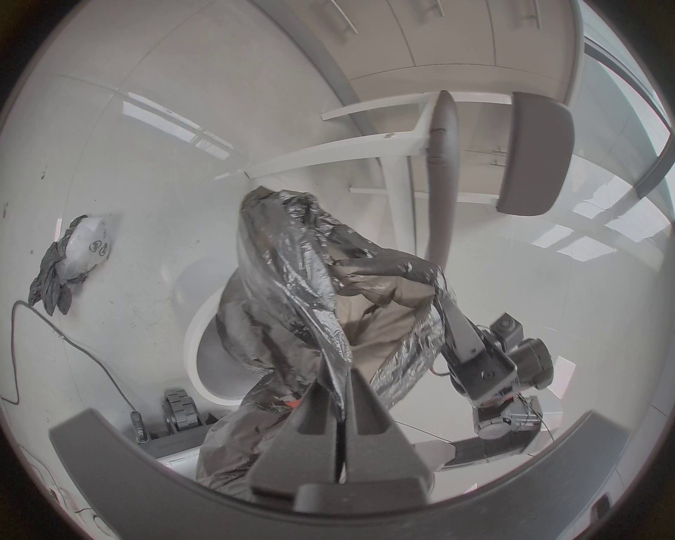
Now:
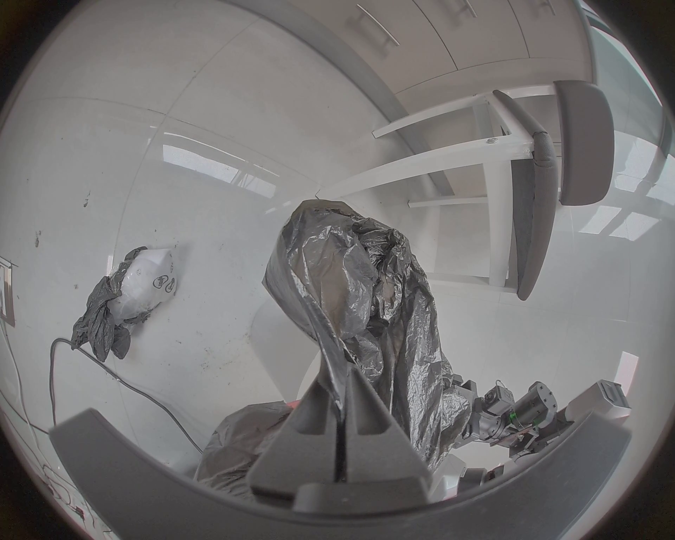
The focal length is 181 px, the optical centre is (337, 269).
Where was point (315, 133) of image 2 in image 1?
[256, 110]
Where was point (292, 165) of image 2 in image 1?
[225, 141]
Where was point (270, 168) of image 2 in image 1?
[202, 143]
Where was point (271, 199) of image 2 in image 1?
[199, 173]
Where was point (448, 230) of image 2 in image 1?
[390, 219]
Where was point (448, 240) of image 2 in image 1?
[389, 228]
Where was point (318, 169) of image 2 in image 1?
[251, 146]
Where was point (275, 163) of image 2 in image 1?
[208, 138]
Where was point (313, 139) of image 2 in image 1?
[252, 116]
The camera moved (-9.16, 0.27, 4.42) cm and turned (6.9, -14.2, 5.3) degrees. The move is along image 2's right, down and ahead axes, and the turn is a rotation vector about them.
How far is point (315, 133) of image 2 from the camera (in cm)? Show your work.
In image 1: (256, 110)
Lens distortion: too large to triangulate
Estimated depth ≈ 39.6 cm
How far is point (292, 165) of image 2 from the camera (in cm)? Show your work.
In image 1: (225, 141)
Lens distortion: too large to triangulate
Estimated depth ≈ 36.8 cm
